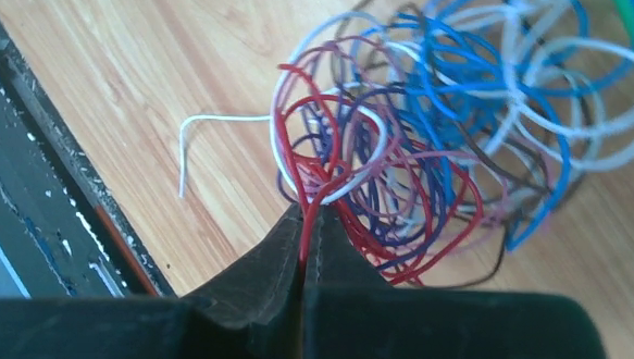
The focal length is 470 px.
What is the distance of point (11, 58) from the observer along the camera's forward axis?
13.48 inches

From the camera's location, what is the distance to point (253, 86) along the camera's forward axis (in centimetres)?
24.3

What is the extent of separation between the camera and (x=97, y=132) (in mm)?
313

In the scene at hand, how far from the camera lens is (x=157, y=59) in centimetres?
27.0

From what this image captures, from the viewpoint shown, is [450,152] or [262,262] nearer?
[262,262]

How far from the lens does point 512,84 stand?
0.165m

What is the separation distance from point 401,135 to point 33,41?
0.284m

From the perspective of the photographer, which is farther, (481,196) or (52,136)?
(52,136)

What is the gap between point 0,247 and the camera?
40.5 cm

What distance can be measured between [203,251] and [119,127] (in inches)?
3.83

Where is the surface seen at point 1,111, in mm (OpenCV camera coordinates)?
(-241, -52, 357)

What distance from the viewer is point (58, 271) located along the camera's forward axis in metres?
0.373

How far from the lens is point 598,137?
17.3 cm

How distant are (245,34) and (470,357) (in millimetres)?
227

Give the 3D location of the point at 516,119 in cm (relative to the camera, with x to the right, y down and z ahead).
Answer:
(7.5, -2.3, 17.4)

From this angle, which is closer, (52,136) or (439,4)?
(439,4)

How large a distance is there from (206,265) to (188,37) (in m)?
0.139

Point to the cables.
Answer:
(457, 144)
